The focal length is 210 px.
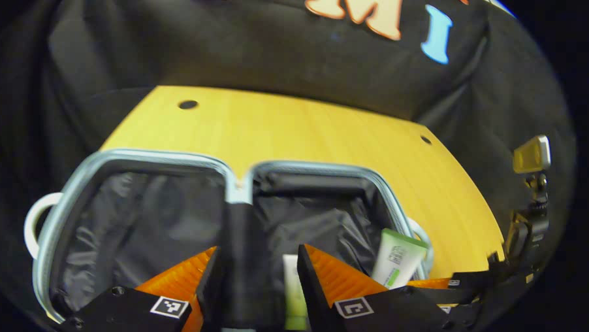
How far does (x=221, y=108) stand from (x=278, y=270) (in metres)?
0.45

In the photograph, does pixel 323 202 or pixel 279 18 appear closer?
pixel 323 202

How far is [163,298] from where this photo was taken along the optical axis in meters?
0.06

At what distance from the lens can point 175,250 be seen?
18.4 cm

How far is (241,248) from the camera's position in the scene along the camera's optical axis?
0.18 meters

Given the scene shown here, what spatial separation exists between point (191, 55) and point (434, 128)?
1087mm

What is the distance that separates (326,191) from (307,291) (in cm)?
23.3

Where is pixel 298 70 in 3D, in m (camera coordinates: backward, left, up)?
(-0.563, -0.020, 0.319)

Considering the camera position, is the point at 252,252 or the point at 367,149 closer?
the point at 252,252

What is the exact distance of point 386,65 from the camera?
573 mm

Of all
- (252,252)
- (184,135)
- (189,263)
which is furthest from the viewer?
(184,135)

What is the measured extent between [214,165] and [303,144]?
0.24 metres

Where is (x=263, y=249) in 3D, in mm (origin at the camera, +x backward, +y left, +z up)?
(-221, 33, -110)

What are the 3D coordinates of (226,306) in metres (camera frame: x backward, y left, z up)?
(-0.132, 0.051, -0.136)

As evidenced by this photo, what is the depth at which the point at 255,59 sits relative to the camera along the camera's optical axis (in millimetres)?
510

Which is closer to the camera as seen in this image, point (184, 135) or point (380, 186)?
point (380, 186)

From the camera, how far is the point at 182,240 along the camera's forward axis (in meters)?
0.20

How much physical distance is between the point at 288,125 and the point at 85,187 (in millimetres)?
451

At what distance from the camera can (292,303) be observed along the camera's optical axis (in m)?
0.19

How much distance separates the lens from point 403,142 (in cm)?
62.1

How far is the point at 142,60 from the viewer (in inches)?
16.27

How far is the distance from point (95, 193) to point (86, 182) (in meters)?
0.03

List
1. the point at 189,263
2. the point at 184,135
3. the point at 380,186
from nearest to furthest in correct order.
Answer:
the point at 189,263 < the point at 380,186 < the point at 184,135
